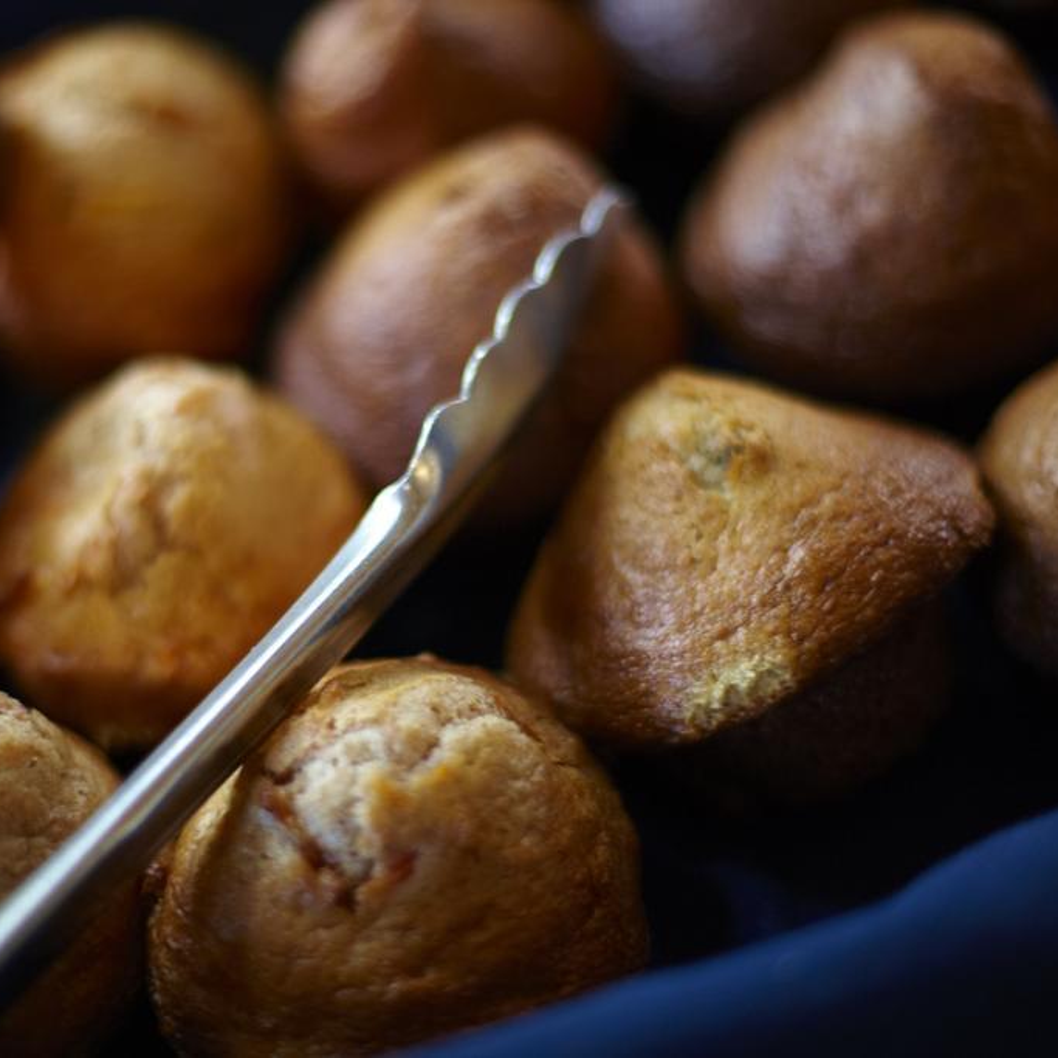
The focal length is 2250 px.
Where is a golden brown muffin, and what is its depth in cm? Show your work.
Location: (752, 586)
Opposite edges: (513, 623), (985, 542)
Size in the image = √((985 - 513)² + (623 - 542)²) = 479 px
Actual size ≈ 7.0 cm
Distance from the camera = focal length × actual size / size in the image = 2250 × 7.0 / 479 = 32.9 cm
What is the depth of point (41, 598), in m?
0.348
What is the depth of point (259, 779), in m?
0.306
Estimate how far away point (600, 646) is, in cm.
33.3
